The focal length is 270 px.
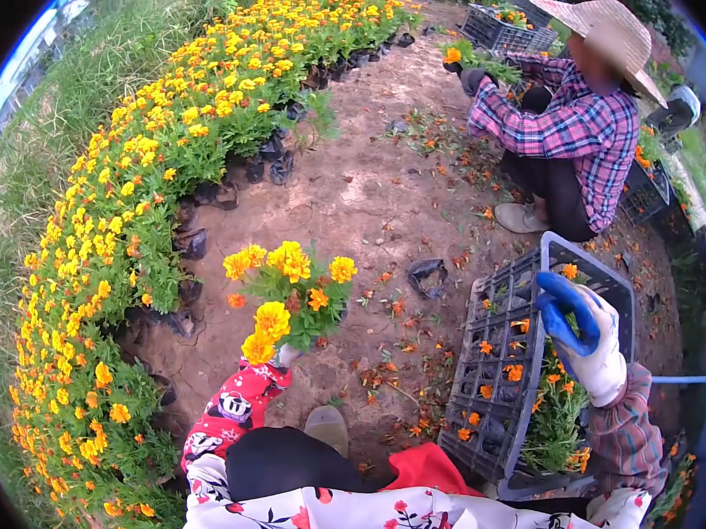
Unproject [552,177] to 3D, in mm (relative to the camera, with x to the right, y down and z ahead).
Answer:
(526, -242, 551)

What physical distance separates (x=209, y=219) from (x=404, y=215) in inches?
21.77

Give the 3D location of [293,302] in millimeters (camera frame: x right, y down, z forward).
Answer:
(-63, 39, 280)

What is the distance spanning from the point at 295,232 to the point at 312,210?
78 millimetres

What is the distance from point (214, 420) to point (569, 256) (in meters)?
0.664

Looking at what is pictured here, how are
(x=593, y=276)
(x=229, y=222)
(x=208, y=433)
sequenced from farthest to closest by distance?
1. (x=229, y=222)
2. (x=593, y=276)
3. (x=208, y=433)

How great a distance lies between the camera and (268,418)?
0.508m

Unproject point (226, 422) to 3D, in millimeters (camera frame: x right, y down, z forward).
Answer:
(-185, 223, 308)

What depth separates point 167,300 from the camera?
0.462 meters

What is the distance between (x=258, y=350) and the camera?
0.251 meters

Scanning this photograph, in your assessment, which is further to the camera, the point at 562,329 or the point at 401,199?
the point at 401,199

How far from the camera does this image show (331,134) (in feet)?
2.001

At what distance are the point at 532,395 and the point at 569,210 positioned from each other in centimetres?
58.2

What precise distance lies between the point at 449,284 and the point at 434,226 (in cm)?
16.4

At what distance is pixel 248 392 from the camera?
349 mm

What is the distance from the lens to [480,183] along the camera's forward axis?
0.768 meters

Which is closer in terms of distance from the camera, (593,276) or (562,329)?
(562,329)

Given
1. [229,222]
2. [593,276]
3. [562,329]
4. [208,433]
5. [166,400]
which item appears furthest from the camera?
[229,222]

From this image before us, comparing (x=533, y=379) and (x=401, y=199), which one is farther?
(x=401, y=199)

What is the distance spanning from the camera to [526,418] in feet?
0.897

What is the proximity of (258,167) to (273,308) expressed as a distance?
588mm

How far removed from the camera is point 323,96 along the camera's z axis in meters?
0.500

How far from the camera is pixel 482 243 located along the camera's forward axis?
2.311ft
